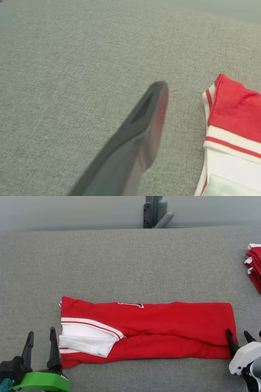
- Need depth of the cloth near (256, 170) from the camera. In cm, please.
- 18.4 centimeters
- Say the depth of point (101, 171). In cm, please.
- 7.3 centimeters
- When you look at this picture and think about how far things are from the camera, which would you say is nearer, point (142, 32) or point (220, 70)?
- Point (220, 70)
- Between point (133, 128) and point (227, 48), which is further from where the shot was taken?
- Point (227, 48)
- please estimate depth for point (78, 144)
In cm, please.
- 22.6 centimeters
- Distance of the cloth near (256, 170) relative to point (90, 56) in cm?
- 20.9 centimeters
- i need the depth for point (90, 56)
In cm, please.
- 30.9 centimeters
